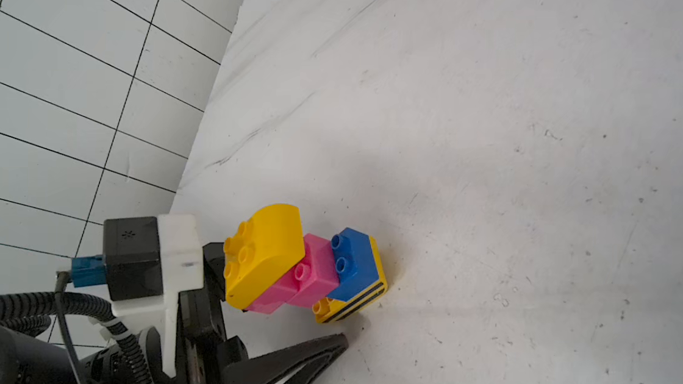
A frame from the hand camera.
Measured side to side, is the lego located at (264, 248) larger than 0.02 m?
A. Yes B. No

A

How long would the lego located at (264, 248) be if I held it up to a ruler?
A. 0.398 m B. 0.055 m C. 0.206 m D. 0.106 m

B

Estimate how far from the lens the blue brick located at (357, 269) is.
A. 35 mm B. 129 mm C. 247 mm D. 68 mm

C

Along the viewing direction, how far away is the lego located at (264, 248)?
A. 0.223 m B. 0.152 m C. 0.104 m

A

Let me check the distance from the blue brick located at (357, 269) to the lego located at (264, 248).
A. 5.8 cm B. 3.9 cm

A

